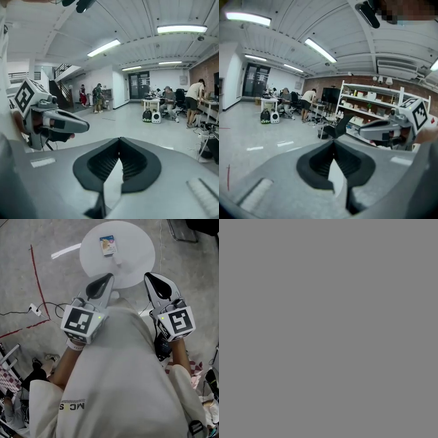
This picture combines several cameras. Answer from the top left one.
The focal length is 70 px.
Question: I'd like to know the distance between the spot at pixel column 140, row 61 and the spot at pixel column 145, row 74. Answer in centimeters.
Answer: 139.6 cm

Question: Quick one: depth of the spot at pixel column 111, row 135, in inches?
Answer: 74.9 in

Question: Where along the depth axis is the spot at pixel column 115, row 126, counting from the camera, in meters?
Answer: 2.317 m

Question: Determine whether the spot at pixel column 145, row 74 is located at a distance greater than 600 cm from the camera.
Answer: no

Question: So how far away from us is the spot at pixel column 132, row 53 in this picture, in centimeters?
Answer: 256.4 cm

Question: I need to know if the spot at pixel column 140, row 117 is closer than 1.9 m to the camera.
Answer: no

